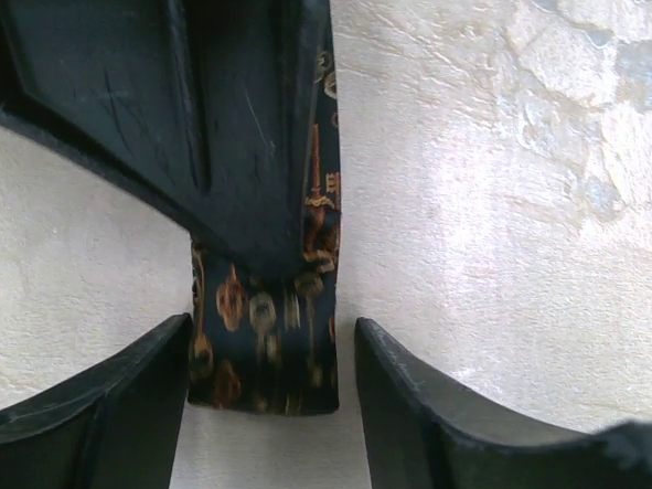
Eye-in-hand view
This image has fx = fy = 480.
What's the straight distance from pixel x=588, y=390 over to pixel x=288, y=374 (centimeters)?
10.1 centimeters
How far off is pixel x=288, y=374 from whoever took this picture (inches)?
5.2 inches
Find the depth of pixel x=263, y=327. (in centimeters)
13.1 centimeters
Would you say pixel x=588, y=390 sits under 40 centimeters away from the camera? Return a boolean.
true
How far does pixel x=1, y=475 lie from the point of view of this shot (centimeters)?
5.1 centimeters
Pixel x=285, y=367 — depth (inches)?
5.2 inches
